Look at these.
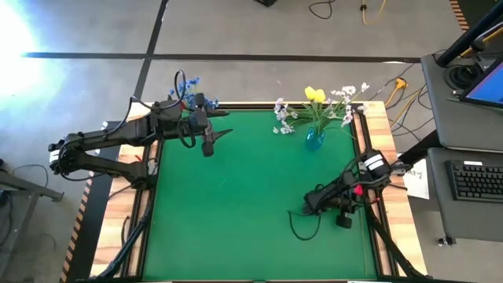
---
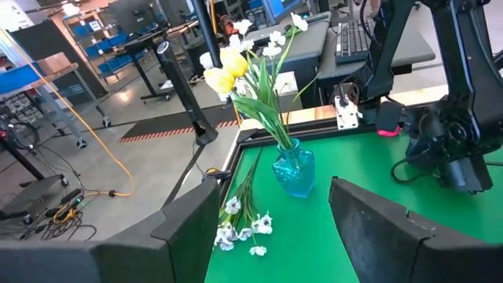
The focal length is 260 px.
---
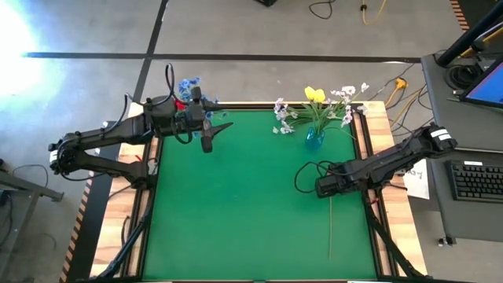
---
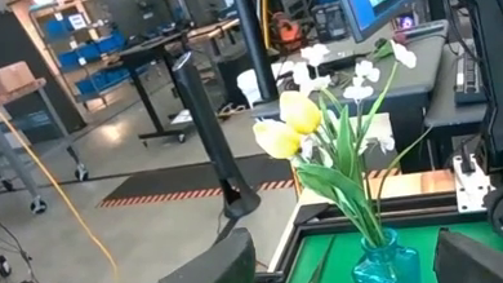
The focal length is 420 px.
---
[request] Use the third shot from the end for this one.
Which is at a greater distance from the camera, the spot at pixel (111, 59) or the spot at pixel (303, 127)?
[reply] spot at pixel (111, 59)
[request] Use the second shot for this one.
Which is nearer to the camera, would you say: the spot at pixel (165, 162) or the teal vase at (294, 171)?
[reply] teal vase at (294, 171)
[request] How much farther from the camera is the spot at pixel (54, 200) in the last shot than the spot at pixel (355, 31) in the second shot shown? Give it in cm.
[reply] 299.6
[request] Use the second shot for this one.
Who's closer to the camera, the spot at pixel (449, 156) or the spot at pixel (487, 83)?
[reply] spot at pixel (487, 83)
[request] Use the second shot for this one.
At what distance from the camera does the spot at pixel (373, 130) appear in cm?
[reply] 63.8
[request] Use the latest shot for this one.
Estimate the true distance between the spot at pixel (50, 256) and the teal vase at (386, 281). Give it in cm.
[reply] 301.8
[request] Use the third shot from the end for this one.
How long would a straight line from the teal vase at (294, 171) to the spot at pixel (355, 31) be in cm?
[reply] 76.9
